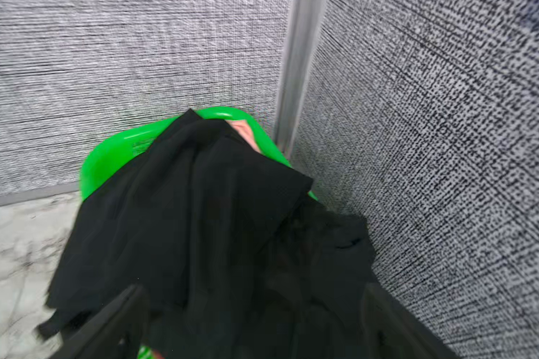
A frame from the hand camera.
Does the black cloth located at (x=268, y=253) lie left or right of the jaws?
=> right
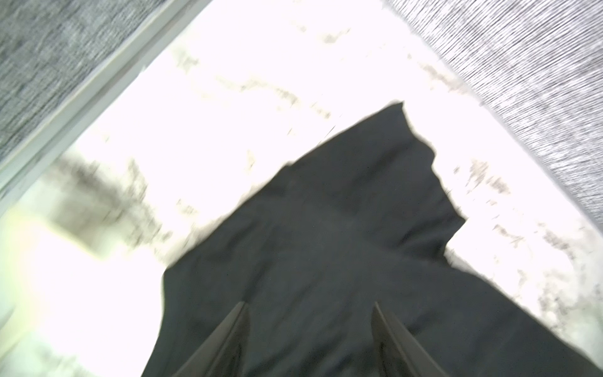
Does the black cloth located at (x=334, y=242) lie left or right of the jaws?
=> right
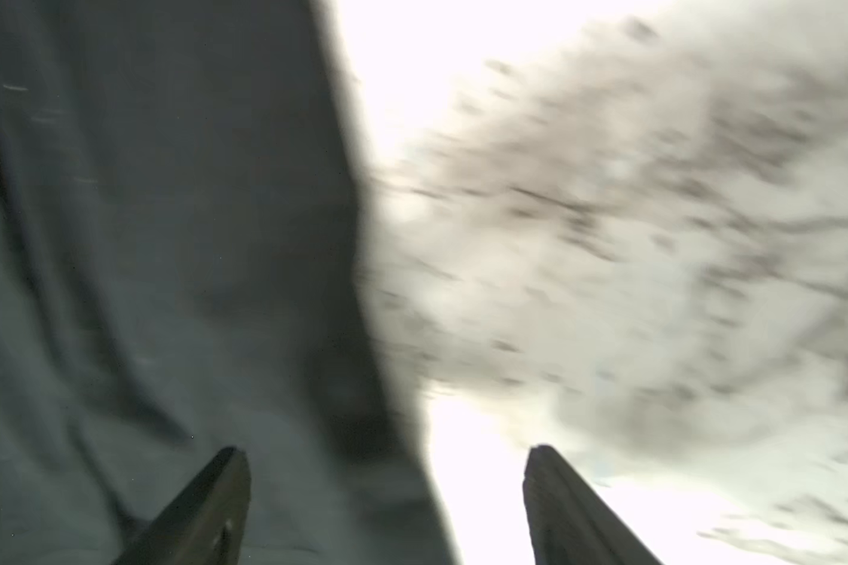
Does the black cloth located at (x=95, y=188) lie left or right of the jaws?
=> left
